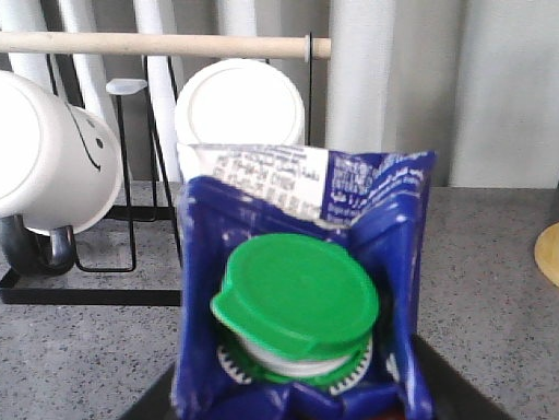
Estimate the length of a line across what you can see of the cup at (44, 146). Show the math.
Actual size ≈ 8.5 cm
Endpoints: (44, 90), (44, 234)
Size in pixels = 234 − 90 = 144 px
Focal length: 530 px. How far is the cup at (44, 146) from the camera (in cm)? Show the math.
Depth = focal length × actual size ÷ size in pixels = 530 × 8.5 ÷ 144 = 31.3 cm
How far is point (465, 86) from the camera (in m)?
0.517
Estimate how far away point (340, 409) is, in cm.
8.9
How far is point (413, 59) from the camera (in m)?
0.504
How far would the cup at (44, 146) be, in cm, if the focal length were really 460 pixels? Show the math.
Depth = focal length × actual size ÷ size in pixels = 460 × 8.5 ÷ 144 = 27.2 cm
